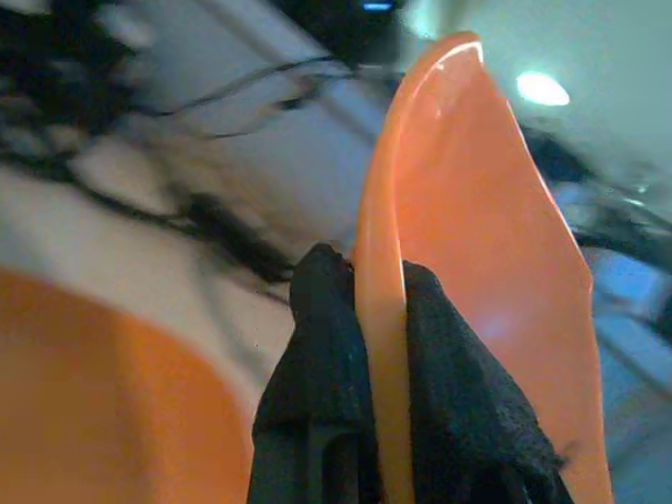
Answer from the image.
Q: Farther one, the spot at pixel (320, 87) or the spot at pixel (306, 300)?
A: The spot at pixel (320, 87), it's more distant.
Q: Tell me the distance between the camera and the spot at pixel (517, 142). Give it in inches.
A: Approximately 7.0in.
Q: Please report the distance between the lens and the spot at pixel (407, 290). Give it in inches.
A: The depth is 3.0in.
Q: Which of these is closer to the viewer: the spot at pixel (482, 351) or the spot at pixel (558, 254)?
A: It looks like the spot at pixel (482, 351) is nearer.
Q: camera to the spot at pixel (226, 253) distance pls
Give it in inches.
A: 19.0in.
Q: How far do you reckon the spot at pixel (482, 351) is from the spot at pixel (320, 87) in inches?
A: Around 18.4in.
